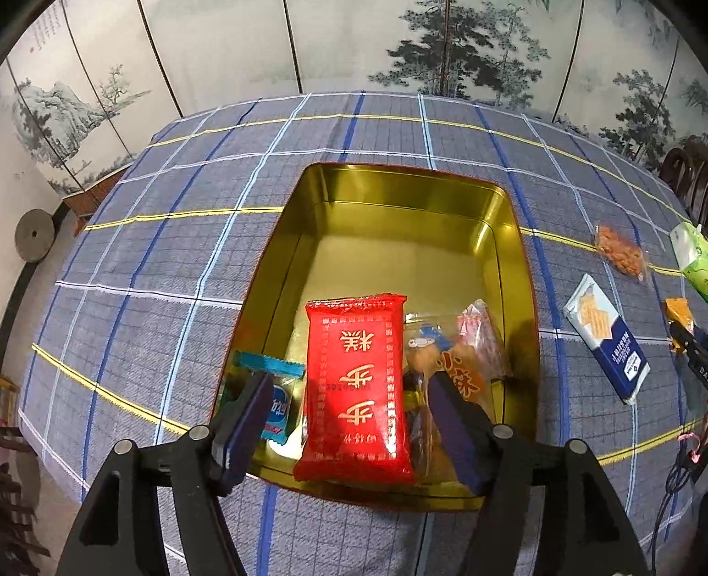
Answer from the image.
[request] Distance of the spot at pixel <309, 448> from the lens?
[reply] ~12.3 cm
[request] Distance of the spot at pixel <293, 402> from the lens?
[reply] ~16.8 cm
[request] Distance of the spot at pixel <454, 399> from the lens?
[reply] ~8.8 cm
[request] Distance of the spot at pixel <402, 476> from the lens?
[reply] ~11.5 cm
[request] Distance of the spot at pixel <258, 244> from the lens?
[reply] ~24.7 cm
[request] Distance of the spot at pixel <157, 98> from the lens?
[reply] ~73.5 cm
